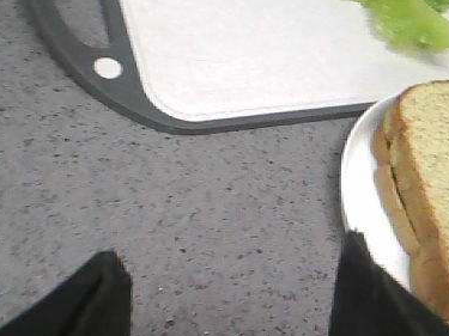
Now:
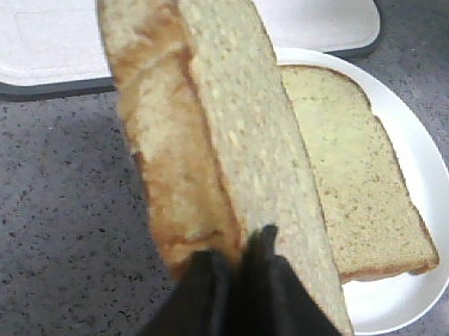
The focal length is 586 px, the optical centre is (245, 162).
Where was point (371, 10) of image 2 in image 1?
out of view
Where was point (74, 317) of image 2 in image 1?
[236, 329]
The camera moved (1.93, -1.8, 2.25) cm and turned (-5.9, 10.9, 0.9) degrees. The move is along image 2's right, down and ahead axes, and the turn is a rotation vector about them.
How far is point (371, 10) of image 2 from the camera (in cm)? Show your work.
Same point in image 1: out of view, so can't triangulate
Depth by eye ≈ 45.9 cm
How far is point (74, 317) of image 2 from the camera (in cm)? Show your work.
Same point in image 1: (236, 329)
Lens distortion: small
With the camera's turn undone = (236, 329) rotated by (5.9, -10.9, -0.9) degrees = (126, 269)
Shift in x = 126 − 74 = 52 px
Pixels from centre = 126 − 245 = -119 px
Depth = (focal length × move right − pixels from centre × move ahead) ÷ shift = (586 × 1.93 − (-119) × 2.25) ÷ 52 = (1130.98 − (-267.75)) ÷ 52 = 1398.73 ÷ 52 = 26.9 cm
